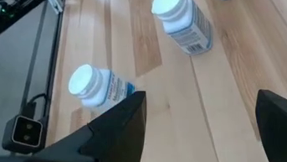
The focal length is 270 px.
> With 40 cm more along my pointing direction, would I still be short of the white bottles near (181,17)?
no
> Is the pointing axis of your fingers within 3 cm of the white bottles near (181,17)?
yes
